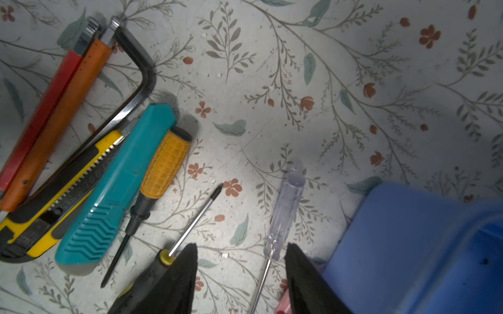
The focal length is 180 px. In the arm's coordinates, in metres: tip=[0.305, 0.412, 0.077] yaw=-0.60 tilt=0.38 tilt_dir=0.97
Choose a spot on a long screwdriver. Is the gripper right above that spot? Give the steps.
Long screwdriver: at (290, 195)
Where the gripper would land: (240, 205)
Gap right in the image ≈ 0.045 m
Gap up in the image ≈ 0.009 m
Image right, in the arm's axes = (cos(yaw), sin(yaw)) = (cos(-0.60), sin(-0.60)) = (0.825, -0.565)
Image up, in the arm's axes = (-sin(yaw), cos(yaw)) = (0.565, 0.825)
Move = gap right · image right + gap up · image up = 0.045 · (0.825, -0.565) + 0.009 · (0.565, 0.825) = (0.042, -0.018) m
Goal = tip + move = (0.305, 0.412) + (0.042, -0.018) = (0.347, 0.394) m
Length of the move = √(0.042² + (-0.018)²) = 0.046 m
Lined up (within 0.02 m)? 0.046 ≥ 0.02, so no
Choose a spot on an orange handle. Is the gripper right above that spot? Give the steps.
Orange handle: at (98, 54)
Where the gripper would land: (240, 205)
Gap right in the image ≈ -0.109 m
Gap up in the image ≈ 0.119 m
Image right, in the arm's axes = (cos(yaw), sin(yaw)) = (cos(-0.60), sin(-0.60)) = (0.825, -0.565)
Image up, in the arm's axes = (-sin(yaw), cos(yaw)) = (0.565, 0.825)
Move = gap right · image right + gap up · image up = -0.109 · (0.825, -0.565) + 0.119 · (0.565, 0.825) = (-0.023, 0.160) m
Goal = tip + move = (0.305, 0.412) + (-0.023, 0.160) = (0.282, 0.572) m
Length of the move = √((-0.023)² + 0.160²) = 0.162 m
Lined up (within 0.02 m)? 0.162 ≥ 0.02, so no
